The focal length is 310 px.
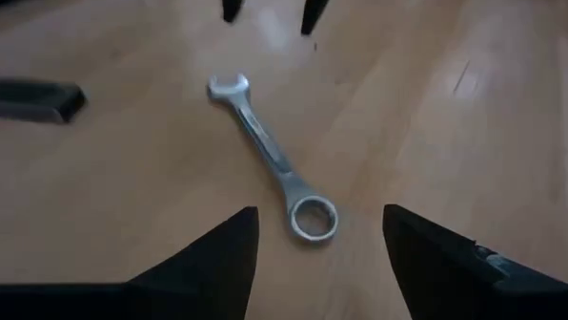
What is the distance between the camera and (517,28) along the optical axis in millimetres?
298

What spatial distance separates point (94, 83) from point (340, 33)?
0.206 m

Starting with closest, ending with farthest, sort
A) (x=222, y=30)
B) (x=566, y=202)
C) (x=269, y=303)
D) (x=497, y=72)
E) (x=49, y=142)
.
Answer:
(x=269, y=303) → (x=566, y=202) → (x=49, y=142) → (x=497, y=72) → (x=222, y=30)

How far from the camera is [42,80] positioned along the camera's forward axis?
227mm

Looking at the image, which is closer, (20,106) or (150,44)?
(20,106)

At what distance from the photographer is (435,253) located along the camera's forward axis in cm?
7.2

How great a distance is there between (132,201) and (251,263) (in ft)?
0.305

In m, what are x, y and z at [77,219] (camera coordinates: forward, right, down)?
(0.151, -0.101, 0.029)

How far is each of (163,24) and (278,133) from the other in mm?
180

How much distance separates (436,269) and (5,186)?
0.672ft

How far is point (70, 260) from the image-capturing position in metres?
0.137

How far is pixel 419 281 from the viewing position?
0.079 metres

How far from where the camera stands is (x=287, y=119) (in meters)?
0.202

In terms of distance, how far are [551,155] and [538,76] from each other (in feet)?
0.310

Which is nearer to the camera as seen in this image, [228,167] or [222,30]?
[228,167]

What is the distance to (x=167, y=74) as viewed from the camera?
9.24 inches

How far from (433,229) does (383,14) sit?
0.951 feet

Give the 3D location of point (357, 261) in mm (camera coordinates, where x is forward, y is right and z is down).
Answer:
(138, 34, 46)

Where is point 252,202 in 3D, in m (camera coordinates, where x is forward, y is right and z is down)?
(0.159, -0.016, 0.022)

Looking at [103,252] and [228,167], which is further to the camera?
[228,167]

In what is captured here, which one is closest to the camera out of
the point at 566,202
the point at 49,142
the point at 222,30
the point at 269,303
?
the point at 269,303

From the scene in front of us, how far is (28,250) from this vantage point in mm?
140

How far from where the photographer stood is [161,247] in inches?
5.58
